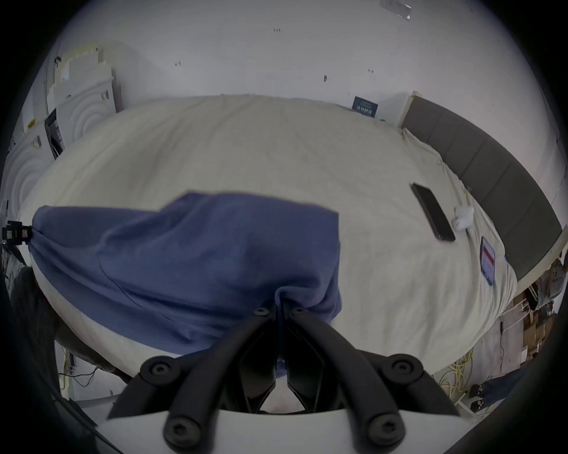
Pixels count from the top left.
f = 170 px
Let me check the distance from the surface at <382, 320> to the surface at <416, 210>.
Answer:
10.0 inches
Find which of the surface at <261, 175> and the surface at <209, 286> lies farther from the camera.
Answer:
the surface at <261, 175>
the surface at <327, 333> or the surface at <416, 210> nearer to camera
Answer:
the surface at <327, 333>
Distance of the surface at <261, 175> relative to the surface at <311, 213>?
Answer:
4.0 inches
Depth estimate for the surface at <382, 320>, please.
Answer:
5.5 inches
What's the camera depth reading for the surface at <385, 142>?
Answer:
18.9 inches
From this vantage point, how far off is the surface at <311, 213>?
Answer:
8.1 inches
